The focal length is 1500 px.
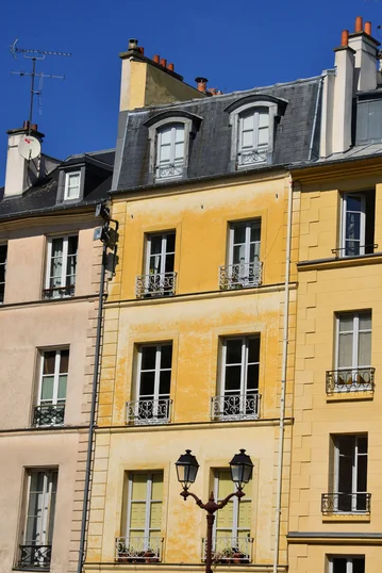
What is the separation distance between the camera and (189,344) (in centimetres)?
3213

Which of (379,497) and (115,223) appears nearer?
(379,497)

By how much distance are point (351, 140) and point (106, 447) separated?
27.9 feet

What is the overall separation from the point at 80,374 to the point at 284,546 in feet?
22.3

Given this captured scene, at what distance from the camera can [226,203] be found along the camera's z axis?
32.6m

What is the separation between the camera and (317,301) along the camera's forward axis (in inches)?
1206

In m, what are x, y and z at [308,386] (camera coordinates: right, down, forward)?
(2.36, 2.00, 30.25)

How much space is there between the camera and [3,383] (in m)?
34.8

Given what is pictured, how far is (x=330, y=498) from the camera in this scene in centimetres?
2927

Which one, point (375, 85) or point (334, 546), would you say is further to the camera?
point (375, 85)

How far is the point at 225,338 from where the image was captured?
3187 cm

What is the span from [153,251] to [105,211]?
147 cm

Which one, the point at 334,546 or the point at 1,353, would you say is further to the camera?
the point at 1,353

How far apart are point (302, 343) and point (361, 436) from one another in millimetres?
2383

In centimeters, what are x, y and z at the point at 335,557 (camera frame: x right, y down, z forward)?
(280, 523, 2902)

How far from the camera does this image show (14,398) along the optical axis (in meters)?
34.5

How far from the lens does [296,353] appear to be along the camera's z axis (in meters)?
30.6

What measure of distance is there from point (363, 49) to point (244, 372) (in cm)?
803

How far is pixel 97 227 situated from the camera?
113ft

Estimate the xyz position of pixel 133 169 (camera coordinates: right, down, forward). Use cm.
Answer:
(-132, -268, 3451)

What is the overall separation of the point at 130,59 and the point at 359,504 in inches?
509
